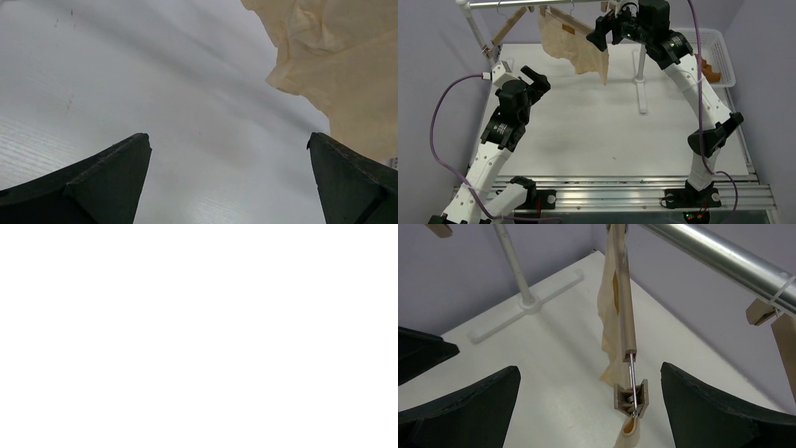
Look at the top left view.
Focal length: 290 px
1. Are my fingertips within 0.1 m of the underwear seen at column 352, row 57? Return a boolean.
false
